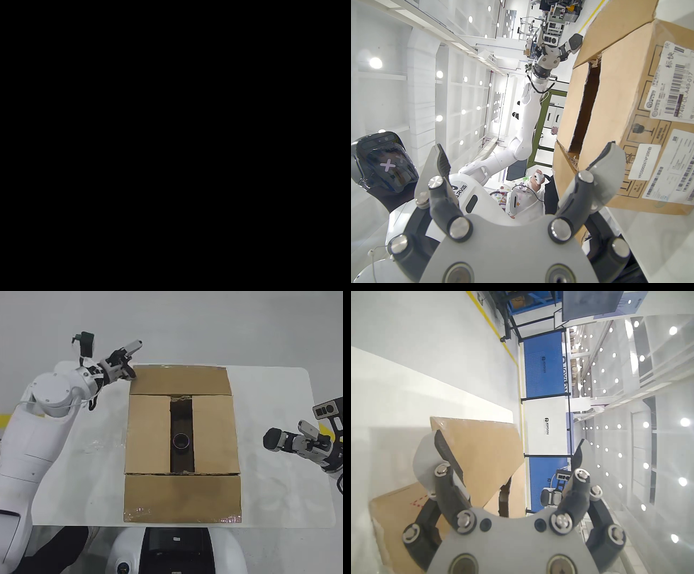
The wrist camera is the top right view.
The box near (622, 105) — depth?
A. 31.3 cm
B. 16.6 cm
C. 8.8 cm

B

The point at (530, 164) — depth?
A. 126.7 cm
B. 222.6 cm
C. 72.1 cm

A

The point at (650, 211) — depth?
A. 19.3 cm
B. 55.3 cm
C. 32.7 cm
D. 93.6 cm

A

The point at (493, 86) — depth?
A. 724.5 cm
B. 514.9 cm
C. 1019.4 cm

A

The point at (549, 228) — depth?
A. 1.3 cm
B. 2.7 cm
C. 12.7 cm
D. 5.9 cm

D

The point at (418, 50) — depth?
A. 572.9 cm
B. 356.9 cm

B

